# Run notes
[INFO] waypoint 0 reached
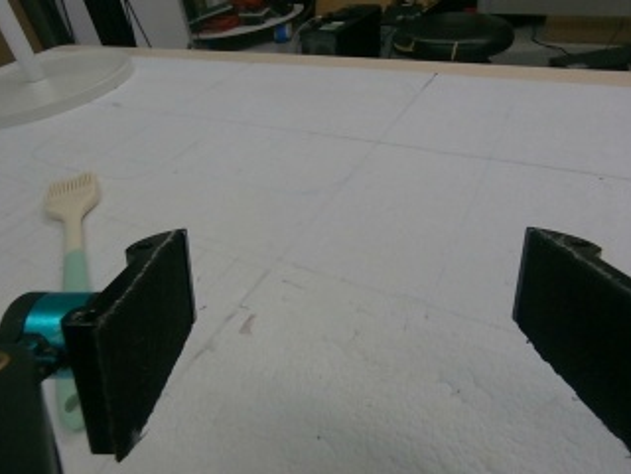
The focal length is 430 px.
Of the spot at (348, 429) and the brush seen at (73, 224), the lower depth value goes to the spot at (348, 429).
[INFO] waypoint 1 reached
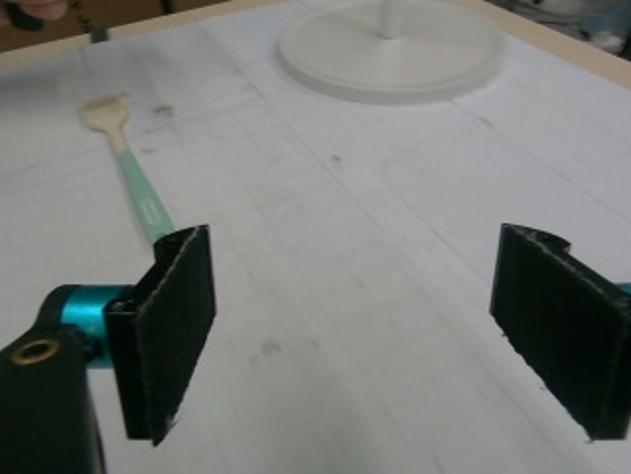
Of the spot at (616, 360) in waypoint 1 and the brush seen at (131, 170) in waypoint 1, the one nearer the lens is the spot at (616, 360) in waypoint 1.
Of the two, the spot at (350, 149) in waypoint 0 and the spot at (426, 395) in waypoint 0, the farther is the spot at (350, 149) in waypoint 0.
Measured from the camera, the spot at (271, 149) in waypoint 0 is 0.302 m away.
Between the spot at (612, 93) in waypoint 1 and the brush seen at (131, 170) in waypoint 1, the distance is 0.369 m.
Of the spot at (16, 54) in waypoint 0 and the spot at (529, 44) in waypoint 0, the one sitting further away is the spot at (529, 44) in waypoint 0.
